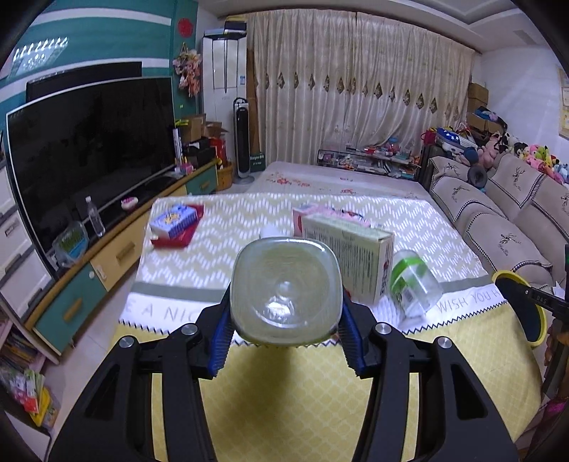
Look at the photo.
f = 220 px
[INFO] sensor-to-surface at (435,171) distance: 1801 millimetres
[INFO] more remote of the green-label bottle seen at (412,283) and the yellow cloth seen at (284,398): the green-label bottle
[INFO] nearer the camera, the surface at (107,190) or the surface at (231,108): the surface at (107,190)
